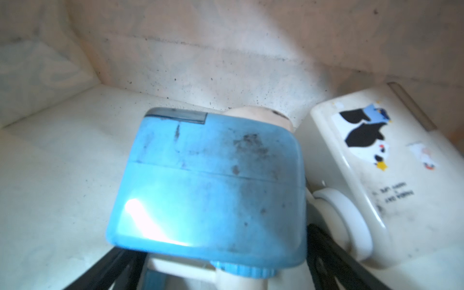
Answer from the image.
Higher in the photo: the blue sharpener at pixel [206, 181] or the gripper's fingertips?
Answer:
The blue sharpener at pixel [206, 181].
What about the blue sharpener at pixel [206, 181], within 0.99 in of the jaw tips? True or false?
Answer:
False.
